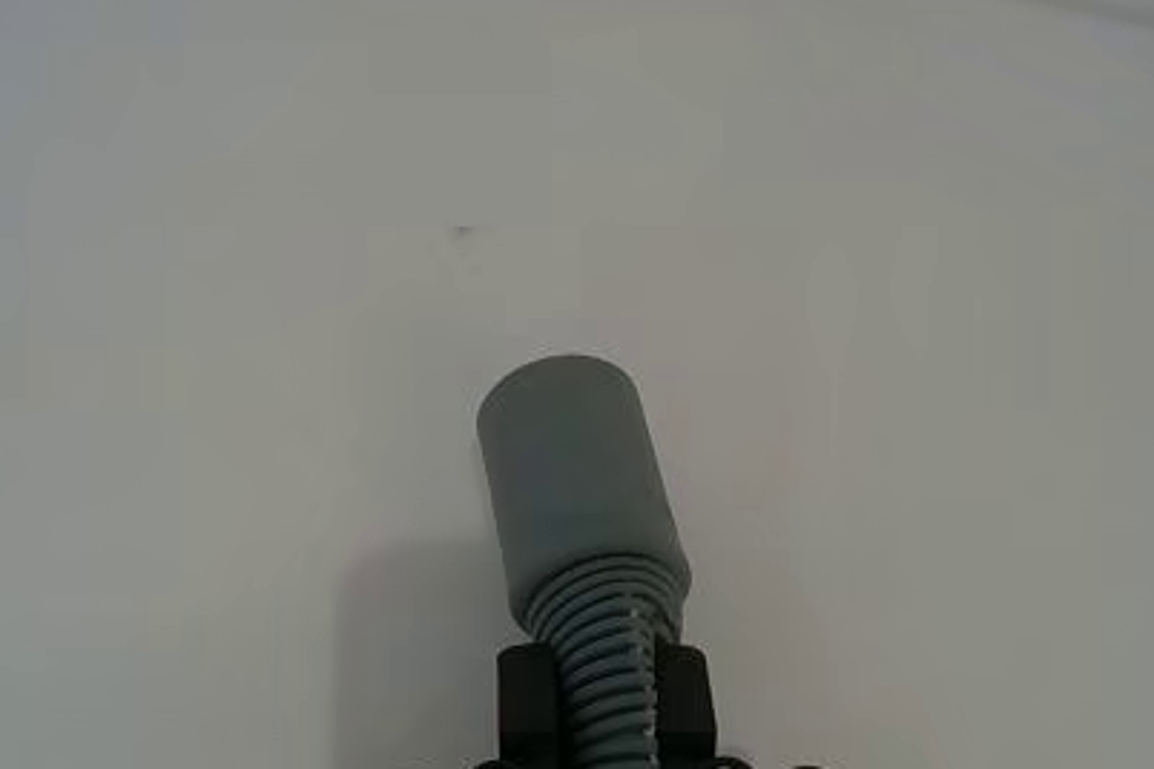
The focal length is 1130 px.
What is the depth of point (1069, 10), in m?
0.279
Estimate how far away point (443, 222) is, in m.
0.229
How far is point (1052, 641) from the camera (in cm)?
17.7
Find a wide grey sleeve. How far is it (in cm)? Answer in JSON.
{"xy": [572, 469], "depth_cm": 17.6}
